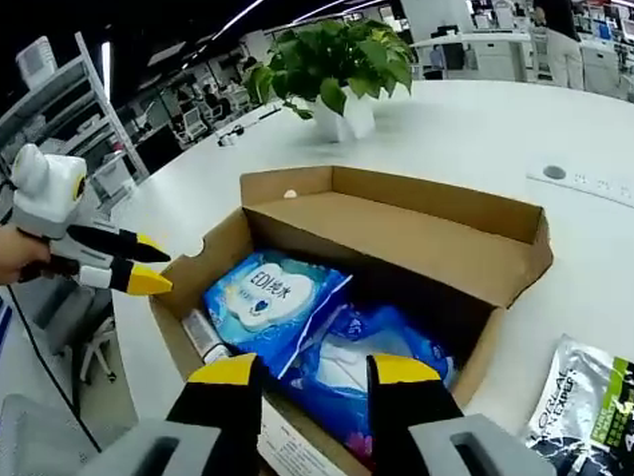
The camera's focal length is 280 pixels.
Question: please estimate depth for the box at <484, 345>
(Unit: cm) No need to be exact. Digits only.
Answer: 11

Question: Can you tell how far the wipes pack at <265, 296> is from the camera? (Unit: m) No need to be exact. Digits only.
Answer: 0.26

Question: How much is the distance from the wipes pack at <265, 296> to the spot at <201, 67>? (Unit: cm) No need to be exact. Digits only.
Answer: 695

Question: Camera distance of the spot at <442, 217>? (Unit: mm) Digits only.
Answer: 293

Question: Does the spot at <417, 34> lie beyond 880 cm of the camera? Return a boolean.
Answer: false

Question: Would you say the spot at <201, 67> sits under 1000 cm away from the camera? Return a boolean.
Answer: true

